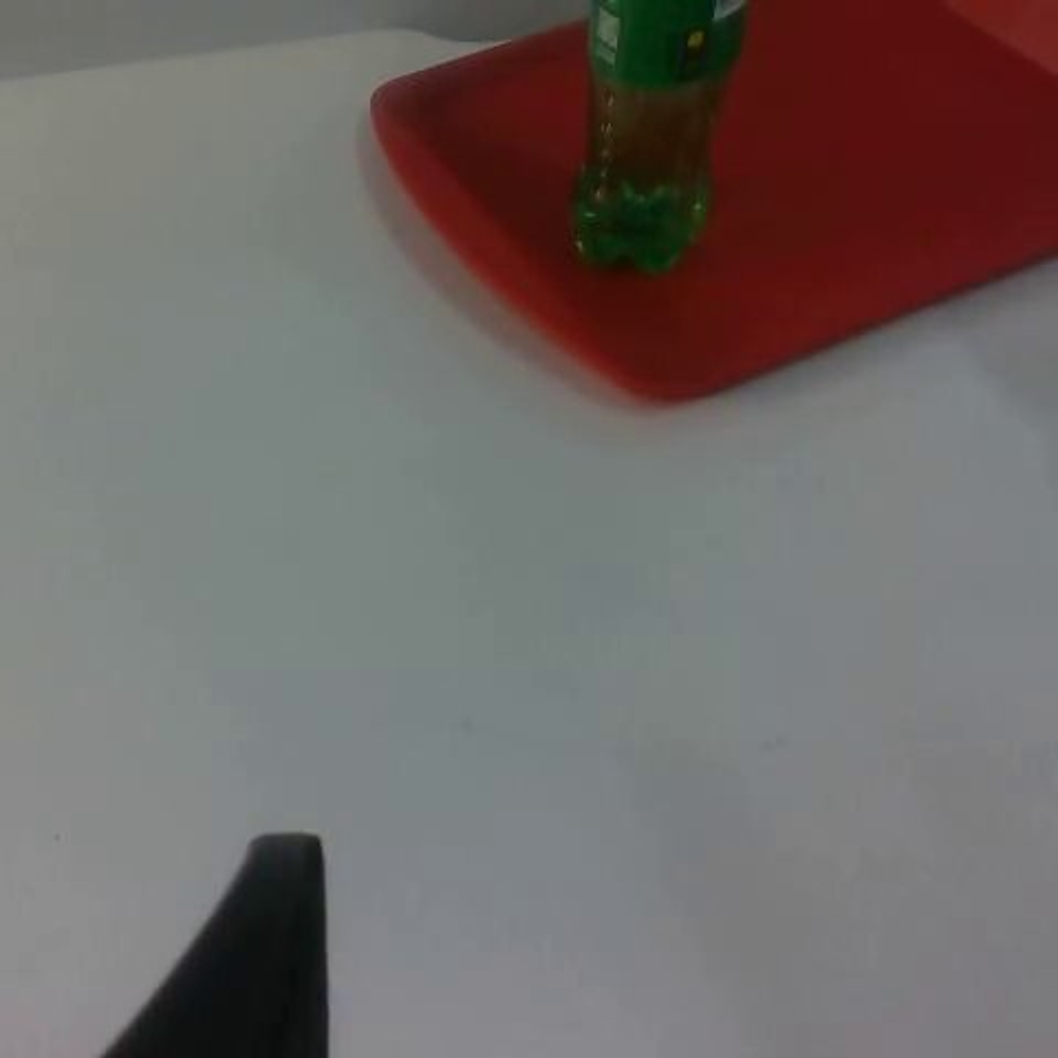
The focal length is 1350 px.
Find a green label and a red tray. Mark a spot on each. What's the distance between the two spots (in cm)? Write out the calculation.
Green label: pixel (649, 42), depth ≈ 51.9 cm
Red tray: pixel (889, 144), depth ≈ 66.7 cm
Difference across the image ≈ 14.9 cm
Depth difference = 66.7 − 51.9 = 14.8 cm
Total distance = √(difference across the image² + depth difference²) = √(14.9² + 14.8²) = 21.0 cm
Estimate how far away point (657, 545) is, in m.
0.515
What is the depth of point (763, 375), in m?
0.572
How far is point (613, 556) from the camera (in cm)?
51.1
